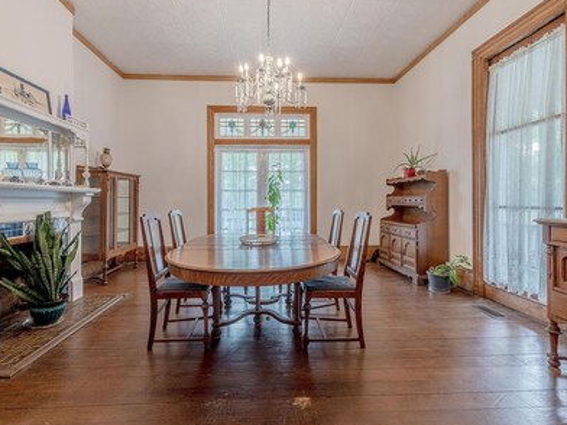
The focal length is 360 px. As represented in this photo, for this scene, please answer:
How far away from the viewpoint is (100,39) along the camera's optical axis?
463 cm

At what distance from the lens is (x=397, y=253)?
498 centimetres

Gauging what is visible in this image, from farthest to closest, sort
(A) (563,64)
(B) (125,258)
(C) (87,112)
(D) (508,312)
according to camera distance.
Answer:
(B) (125,258) → (C) (87,112) → (D) (508,312) → (A) (563,64)

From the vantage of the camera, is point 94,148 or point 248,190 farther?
point 248,190

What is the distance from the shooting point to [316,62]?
5.38 meters

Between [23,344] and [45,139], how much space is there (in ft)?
5.77

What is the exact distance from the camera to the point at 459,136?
424cm

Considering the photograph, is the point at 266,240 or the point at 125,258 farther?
the point at 125,258

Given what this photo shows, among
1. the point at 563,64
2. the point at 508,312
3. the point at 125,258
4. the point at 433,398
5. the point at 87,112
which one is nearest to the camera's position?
the point at 433,398

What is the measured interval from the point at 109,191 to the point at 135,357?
276 cm

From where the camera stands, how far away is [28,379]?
7.05 ft

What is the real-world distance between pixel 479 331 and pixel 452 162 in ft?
7.45

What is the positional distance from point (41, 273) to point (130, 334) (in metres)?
0.86

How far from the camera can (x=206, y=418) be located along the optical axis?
1770 millimetres

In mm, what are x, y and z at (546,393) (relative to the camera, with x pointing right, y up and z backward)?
(1426, -979, -1974)

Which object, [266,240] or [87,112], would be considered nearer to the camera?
[266,240]

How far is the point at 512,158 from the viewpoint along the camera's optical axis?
335cm

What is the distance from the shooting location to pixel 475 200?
389cm

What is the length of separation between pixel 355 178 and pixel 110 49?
13.9 feet

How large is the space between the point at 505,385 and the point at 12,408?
2.63m

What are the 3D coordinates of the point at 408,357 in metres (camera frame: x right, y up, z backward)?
(0.83, -0.96, -2.41)

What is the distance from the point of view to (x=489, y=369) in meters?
2.25

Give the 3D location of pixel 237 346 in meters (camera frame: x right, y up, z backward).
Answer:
(-0.33, -0.96, -2.63)
